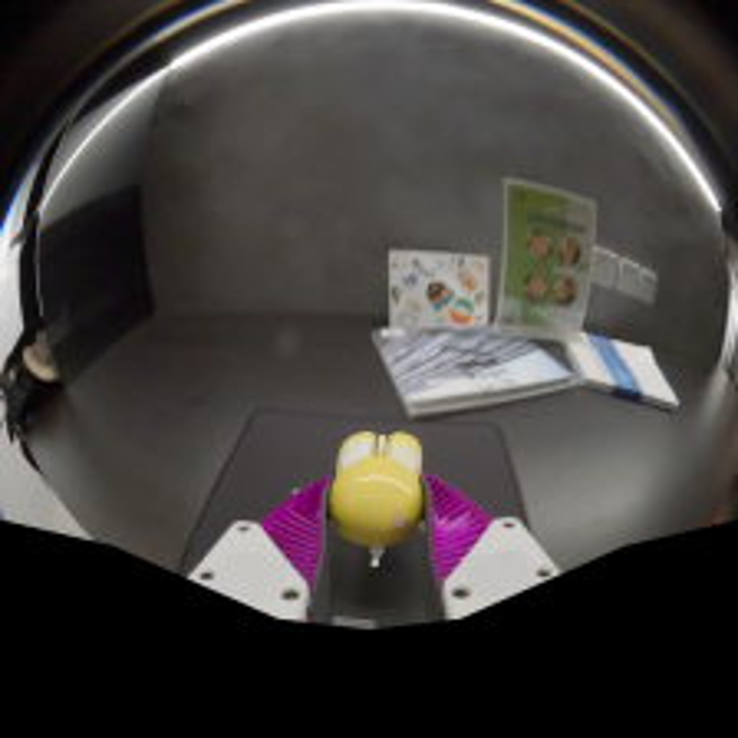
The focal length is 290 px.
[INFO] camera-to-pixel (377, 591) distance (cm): 16.7
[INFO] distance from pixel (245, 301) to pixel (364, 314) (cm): 29.4
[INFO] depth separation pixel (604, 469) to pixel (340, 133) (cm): 18.4
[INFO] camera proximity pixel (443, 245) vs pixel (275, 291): pixel (443, 245)
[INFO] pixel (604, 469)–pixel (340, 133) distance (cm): 71.4
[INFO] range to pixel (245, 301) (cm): 64.4
